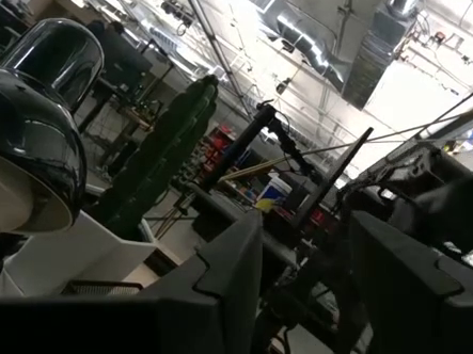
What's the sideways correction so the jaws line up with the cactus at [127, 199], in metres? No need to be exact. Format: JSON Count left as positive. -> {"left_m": 0.20}
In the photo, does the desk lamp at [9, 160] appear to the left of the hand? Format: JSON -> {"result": true}
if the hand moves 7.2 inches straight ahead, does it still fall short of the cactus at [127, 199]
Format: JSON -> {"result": true}
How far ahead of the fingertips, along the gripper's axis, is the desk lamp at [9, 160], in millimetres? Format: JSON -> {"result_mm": 68}
